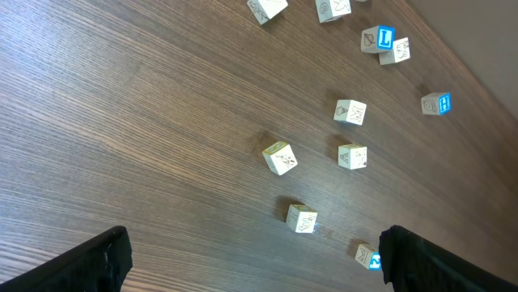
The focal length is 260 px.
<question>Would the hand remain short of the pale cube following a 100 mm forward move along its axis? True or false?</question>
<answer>True.</answer>
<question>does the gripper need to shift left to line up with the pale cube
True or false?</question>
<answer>False.</answer>
